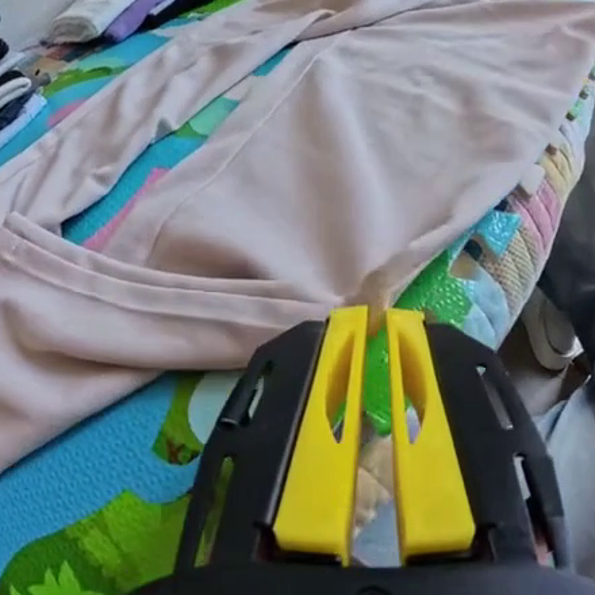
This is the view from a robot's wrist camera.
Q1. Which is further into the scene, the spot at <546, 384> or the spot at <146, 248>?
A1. spot at <546, 384>

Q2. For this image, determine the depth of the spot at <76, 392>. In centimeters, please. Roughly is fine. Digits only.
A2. 26

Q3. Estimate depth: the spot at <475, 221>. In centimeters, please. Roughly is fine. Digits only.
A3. 32

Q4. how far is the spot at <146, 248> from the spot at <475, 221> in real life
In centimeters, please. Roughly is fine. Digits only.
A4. 30

